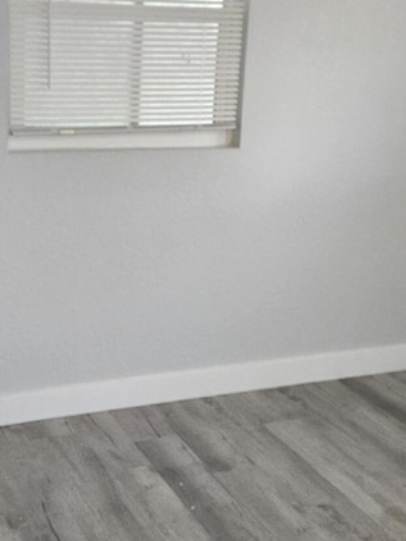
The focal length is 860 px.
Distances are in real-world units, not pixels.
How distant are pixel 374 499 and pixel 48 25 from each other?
1.96 metres

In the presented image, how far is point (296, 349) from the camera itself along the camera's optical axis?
12.5 feet

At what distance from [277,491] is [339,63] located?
67.9 inches

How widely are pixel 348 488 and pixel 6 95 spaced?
1786 mm

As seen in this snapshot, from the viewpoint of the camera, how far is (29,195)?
311cm

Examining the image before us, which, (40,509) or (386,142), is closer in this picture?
(40,509)

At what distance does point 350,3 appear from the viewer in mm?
3499

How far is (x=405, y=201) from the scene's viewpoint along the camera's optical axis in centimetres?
387

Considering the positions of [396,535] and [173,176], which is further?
[173,176]

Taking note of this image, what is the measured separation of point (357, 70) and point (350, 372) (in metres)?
1.33

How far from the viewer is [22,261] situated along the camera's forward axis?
10.3 feet

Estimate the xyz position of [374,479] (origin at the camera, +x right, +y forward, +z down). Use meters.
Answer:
(0.59, 3.05, 0.72)

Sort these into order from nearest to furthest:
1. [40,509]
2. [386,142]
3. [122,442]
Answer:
[40,509]
[122,442]
[386,142]

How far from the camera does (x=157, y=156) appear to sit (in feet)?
10.8

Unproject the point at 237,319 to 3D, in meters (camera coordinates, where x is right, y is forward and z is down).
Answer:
(0.14, 3.65, 0.20)

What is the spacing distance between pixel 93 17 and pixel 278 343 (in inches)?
62.5

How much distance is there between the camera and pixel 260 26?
3334mm

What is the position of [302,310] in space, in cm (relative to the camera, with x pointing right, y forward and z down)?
(43, 378, 17)

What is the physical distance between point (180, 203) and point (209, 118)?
0.35 meters

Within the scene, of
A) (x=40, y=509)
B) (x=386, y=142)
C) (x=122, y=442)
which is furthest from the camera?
(x=386, y=142)

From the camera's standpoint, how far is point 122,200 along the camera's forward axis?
10.7 feet

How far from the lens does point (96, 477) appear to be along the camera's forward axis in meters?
2.92

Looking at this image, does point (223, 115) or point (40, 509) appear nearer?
point (40, 509)
